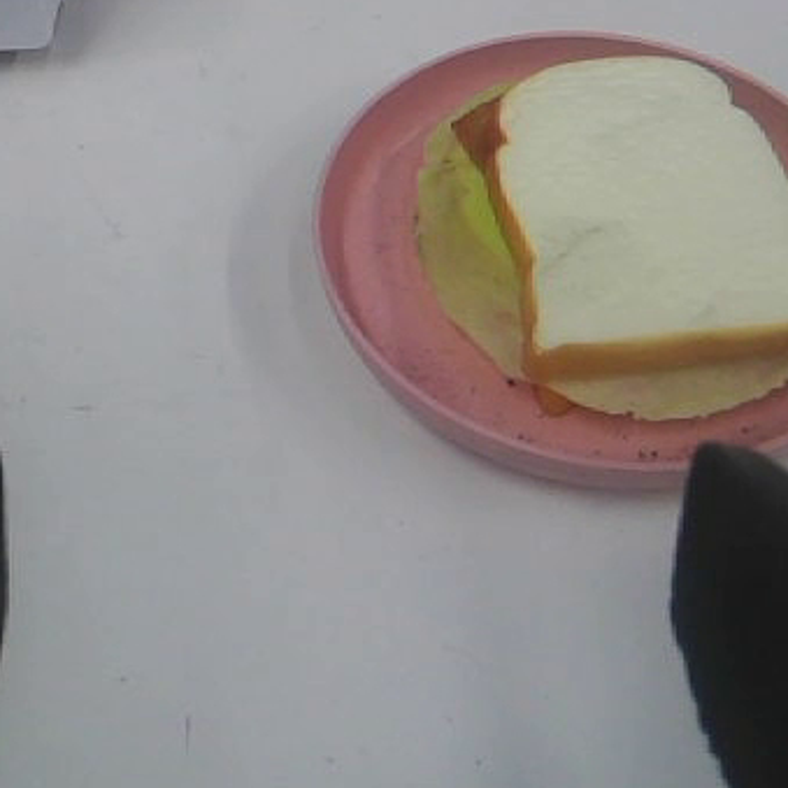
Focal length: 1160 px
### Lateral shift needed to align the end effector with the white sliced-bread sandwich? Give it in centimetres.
Right by 11.6 cm

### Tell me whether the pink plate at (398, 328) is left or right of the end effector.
Right

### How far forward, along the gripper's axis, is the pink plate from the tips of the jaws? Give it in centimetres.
Around 28.7 cm

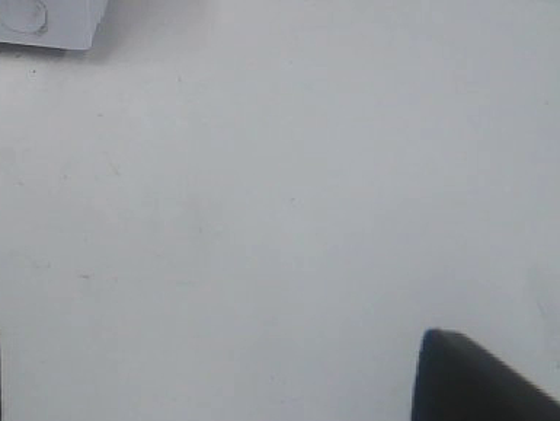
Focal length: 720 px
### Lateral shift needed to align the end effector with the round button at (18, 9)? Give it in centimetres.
Left by 12.2 cm

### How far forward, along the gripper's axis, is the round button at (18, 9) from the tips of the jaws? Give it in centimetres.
Around 40.6 cm

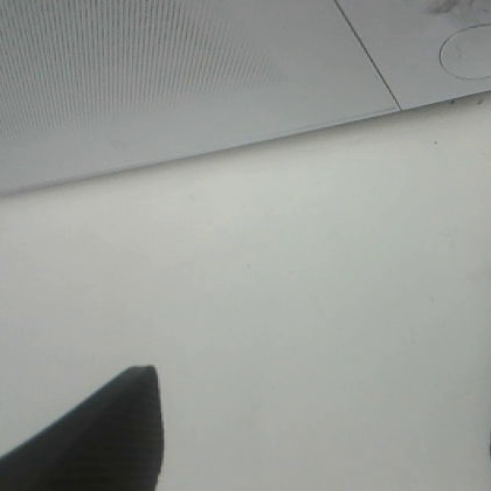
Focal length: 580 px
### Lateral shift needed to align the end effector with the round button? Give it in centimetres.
Right by 7.2 cm

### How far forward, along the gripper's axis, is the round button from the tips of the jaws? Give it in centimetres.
Around 16.9 cm

